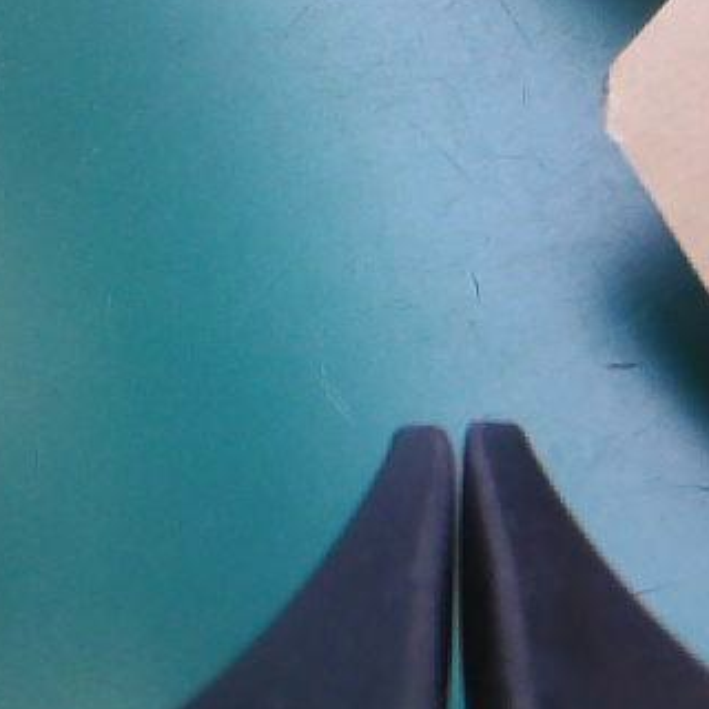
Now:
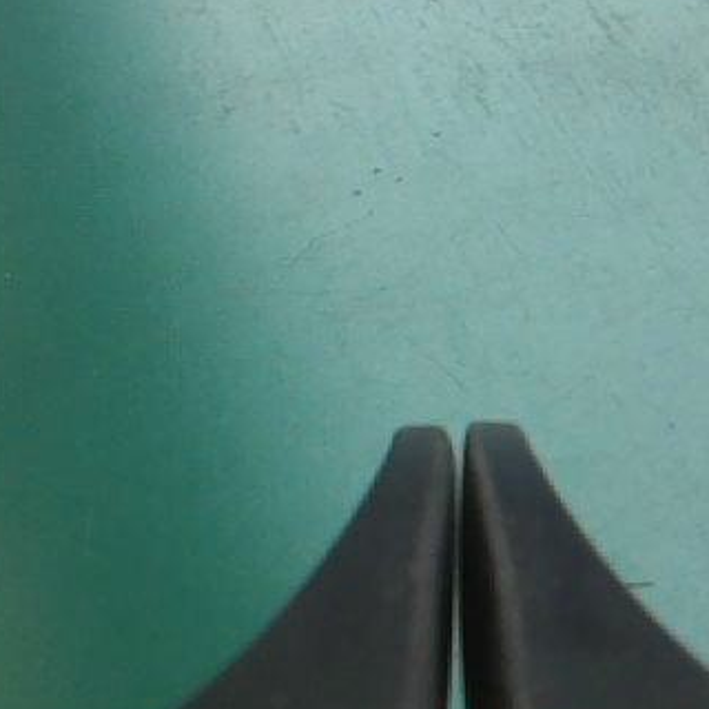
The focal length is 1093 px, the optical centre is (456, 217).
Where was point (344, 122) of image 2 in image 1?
out of view
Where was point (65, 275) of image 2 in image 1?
[53, 42]
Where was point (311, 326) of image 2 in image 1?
[309, 104]
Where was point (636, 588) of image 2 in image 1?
[621, 367]
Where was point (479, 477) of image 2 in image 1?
on the gripper
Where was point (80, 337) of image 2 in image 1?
[78, 111]
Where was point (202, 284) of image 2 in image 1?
[195, 55]
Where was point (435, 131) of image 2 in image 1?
out of view
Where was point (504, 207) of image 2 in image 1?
out of view
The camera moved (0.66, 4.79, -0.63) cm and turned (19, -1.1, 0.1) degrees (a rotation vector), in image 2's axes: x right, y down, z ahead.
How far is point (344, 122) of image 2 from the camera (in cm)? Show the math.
Match in image 1: out of view, so can't triangulate
Estimated depth ≈ 44.5 cm
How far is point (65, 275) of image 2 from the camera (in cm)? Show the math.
Match in image 1: (53, 42)
Lens distortion: small
With the camera's turn undone = (53, 42) rotated by (-19, 1.1, -0.1) degrees = (76, 408)
Shift in y = 408 − 275 = 133 px
Pixels from centre = 408 − 217 = 191 px
Depth = (focal length × move down − pixels from centre × move ahead) / shift = (1093 × 4.79 − 191 × (-0.63)) / 133 = (5235.47 − (-120.33)) / 133 = 5355.8 / 133 = 40.3 cm
